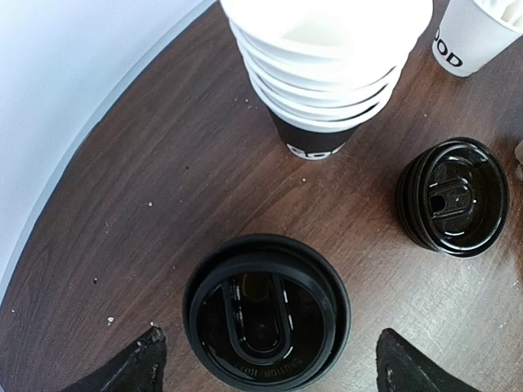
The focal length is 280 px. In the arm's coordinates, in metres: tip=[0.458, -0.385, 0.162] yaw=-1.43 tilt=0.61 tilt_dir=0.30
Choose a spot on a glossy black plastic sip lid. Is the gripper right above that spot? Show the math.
Glossy black plastic sip lid: pixel (267, 308)
Where the gripper would land: (278, 327)
Gap right in the picture ≈ -0.005 m
Gap up in the picture ≈ 0.009 m
Picture right, in the arm's axes = (cos(yaw), sin(yaw)) = (cos(-1.43), sin(-1.43)) = (0.140, -0.990)
Picture up, in the arm's axes = (-sin(yaw), cos(yaw)) = (0.990, 0.140)
Move = gap right × picture right + gap up × picture up = -0.005 × (0.140, -0.990) + 0.009 × (0.990, 0.140) = (0.008, 0.006) m
New position = tip + move = (0.458, -0.385) + (0.008, 0.006) = (0.466, -0.379) m
Length of the move = √(0.008² + 0.006²) = 0.010 m
Lined up (within 0.02 m)? 0.010 < 0.02, so yes
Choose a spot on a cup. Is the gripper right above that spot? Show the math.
Cup: pixel (471, 36)
Where the gripper would land: (278, 327)
Gap right in the picture ≈ 0.187 m
Gap up in the picture ≈ 0.228 m
Picture right, in the arm's axes = (cos(yaw), sin(yaw)) = (cos(-1.43), sin(-1.43)) = (0.140, -0.990)
Picture up, in the arm's axes = (-sin(yaw), cos(yaw)) = (0.990, 0.140)
Move = gap right × picture right + gap up × picture up = 0.187 × (0.140, -0.990) + 0.228 × (0.990, 0.140) = (0.252, -0.153) m
New position = tip + move = (0.458, -0.385) + (0.252, -0.153) = (0.710, -0.538) m
Length of the move = √(0.252² + (-0.153)²) = 0.295 m
Lined up (within 0.02 m)? 0.295 ≥ 0.02, so no
